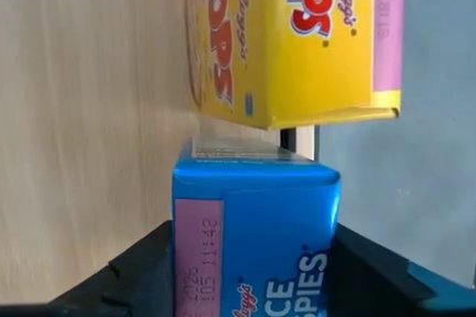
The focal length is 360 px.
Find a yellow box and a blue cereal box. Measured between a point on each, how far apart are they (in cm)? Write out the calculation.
Yellow box: at (293, 37), depth ≈ 9.0 cm
Blue cereal box: at (254, 194), depth ≈ 8.5 cm
Offset in the image plane ≈ 4.1 cm
Depth offset = 9.0 − 8.5 = 0.5 cm
Straight-line distance = √(offset in the image plane² + depth offset²) = √(4.1² + 0.5²) = 4.1 cm
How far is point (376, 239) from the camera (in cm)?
135.7
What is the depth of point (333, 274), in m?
0.090
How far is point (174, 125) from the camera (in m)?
0.211
